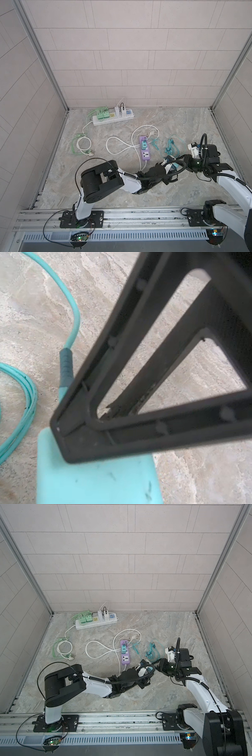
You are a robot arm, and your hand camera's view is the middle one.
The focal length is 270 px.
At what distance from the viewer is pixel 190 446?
6.4 centimetres

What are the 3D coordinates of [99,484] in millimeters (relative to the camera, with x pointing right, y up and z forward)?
(-9, -32, 82)

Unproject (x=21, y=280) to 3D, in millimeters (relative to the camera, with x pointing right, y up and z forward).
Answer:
(-136, 115, 335)

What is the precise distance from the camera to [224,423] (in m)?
0.060

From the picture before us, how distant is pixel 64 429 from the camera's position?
0.255ft

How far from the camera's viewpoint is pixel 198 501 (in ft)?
0.618

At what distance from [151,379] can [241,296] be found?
59 millimetres

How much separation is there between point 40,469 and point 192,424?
5.1cm

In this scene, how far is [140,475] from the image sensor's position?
0.085m

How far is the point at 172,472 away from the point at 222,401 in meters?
0.153

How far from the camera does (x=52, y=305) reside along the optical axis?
313 millimetres

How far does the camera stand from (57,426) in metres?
0.078

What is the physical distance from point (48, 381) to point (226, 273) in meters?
0.195

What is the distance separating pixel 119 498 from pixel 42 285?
0.313 meters

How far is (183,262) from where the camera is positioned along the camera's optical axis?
69mm

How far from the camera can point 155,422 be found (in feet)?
0.225

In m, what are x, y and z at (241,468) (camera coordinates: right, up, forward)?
(0.089, -0.068, 0.215)
